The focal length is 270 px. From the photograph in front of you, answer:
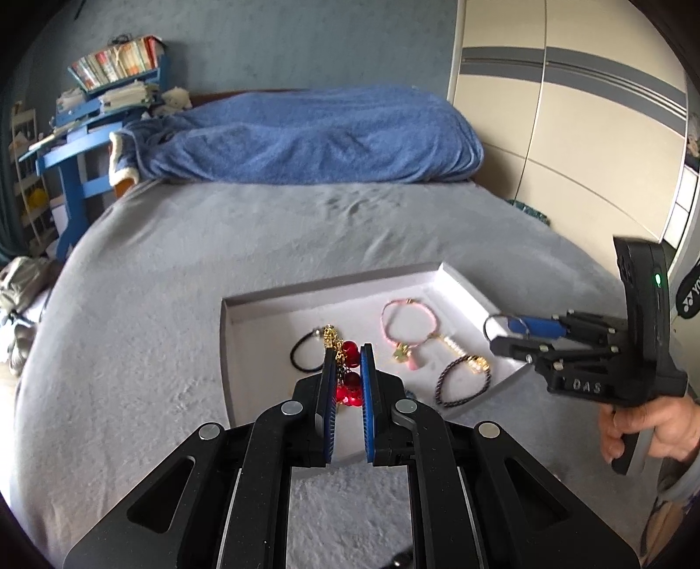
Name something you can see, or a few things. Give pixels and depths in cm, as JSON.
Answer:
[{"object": "grey fleece bed", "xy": [153, 284], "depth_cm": 31.7}, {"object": "shallow white cardboard tray", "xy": [228, 350], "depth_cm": 23.0}, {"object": "red bead charm", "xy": [348, 385], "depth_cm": 11.8}]

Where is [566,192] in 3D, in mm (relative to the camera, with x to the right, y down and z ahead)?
(1102, -491, 972)

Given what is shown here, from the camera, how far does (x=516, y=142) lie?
1.188 m

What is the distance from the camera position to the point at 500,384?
211 mm

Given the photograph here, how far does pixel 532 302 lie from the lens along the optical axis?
1.213ft

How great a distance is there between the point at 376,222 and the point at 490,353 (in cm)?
35.8

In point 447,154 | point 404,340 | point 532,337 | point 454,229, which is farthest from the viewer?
point 447,154

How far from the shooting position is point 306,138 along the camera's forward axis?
773 millimetres

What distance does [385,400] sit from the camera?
0.081 m

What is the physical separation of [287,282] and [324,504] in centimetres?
28.0

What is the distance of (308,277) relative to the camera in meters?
0.377

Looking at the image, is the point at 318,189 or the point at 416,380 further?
the point at 318,189

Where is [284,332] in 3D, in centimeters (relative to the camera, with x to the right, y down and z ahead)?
(-7.0, 4.7, 28.1)

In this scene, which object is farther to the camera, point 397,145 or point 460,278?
point 397,145

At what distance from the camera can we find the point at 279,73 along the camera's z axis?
1.157m

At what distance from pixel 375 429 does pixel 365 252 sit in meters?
0.390

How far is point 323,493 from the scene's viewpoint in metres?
0.155

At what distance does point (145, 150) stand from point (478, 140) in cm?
123.9
